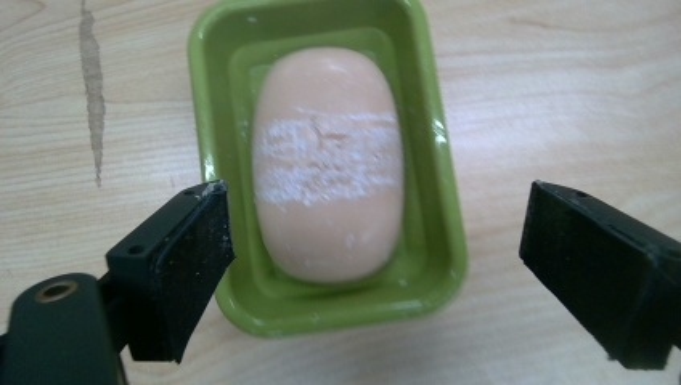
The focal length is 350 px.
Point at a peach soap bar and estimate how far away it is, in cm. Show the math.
Position in the image: (330, 161)
Edges: (327, 47), (327, 281)
Size in pixels = 281 - 47 = 234 px
Real size: about 9.0 cm
Distance from the camera = focal length * real size / size in pixels = 350 * 9.0 / 234 = 13.5 cm
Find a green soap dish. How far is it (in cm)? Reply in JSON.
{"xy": [322, 308], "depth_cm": 12.9}
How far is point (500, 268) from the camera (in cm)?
15.8
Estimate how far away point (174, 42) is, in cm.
17.1
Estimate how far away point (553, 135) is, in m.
0.163
